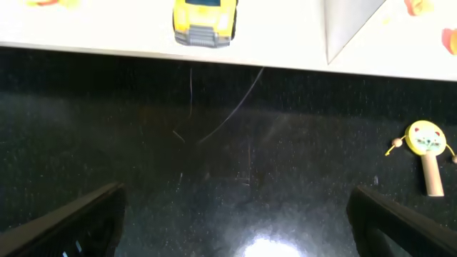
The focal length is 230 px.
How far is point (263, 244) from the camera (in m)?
0.283
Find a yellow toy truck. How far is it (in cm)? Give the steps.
Position in the image: (203, 17)
Endpoints: (173, 23), (235, 23)
Size in the image = 235 - 173 = 62 px
Real size ~ 5.8 cm
Depth = focal length * real size / size in the image = 230 * 5.8 / 62 = 21.5 cm
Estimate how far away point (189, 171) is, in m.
0.306
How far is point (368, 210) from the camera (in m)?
0.081
